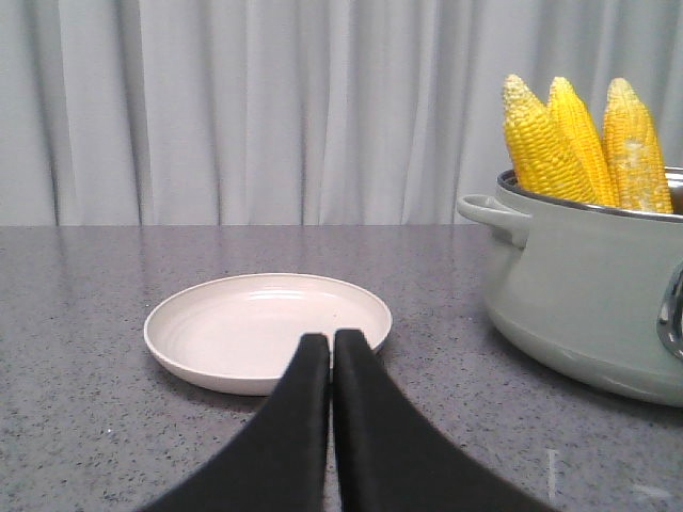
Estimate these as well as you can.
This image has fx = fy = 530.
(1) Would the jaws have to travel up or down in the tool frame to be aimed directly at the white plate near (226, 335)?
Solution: Down
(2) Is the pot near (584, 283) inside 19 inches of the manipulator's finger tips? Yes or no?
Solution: Yes
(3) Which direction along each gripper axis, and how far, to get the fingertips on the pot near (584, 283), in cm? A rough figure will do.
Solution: 17 centimetres right, 8 centimetres down, 20 centimetres forward
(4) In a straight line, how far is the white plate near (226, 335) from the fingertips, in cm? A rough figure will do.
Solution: 33 centimetres
